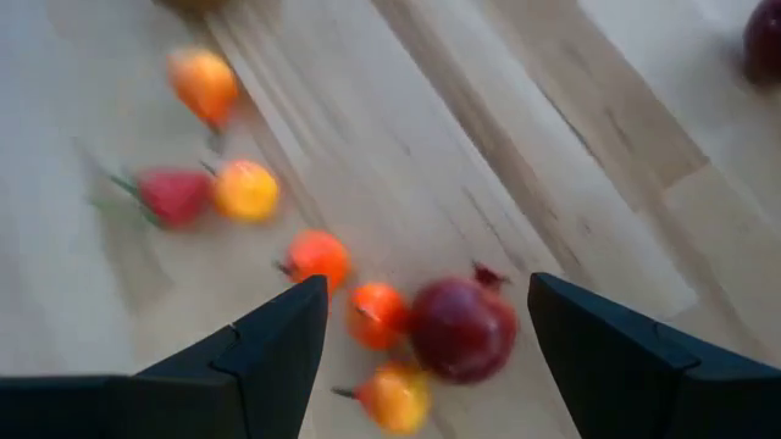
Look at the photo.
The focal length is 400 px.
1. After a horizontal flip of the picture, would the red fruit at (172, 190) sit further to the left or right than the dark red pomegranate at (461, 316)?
right
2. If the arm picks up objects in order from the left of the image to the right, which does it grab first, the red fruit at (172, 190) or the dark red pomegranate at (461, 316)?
the red fruit
